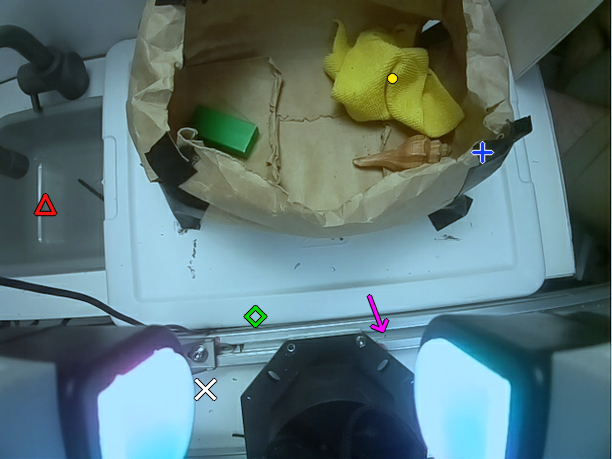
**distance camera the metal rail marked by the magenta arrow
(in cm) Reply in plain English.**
The camera is 28.2 cm from the metal rail marked by the magenta arrow.

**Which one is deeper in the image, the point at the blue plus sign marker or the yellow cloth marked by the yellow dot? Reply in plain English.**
The yellow cloth marked by the yellow dot is the farther one.

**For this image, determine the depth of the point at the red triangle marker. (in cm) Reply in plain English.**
Estimated at 31.9 cm.

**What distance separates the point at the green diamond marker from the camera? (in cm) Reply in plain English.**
Looks like 28.8 cm.

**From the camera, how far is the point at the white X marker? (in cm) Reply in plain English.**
Maybe 28.5 cm.

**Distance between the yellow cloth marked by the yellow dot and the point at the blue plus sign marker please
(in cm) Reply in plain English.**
13.5 cm

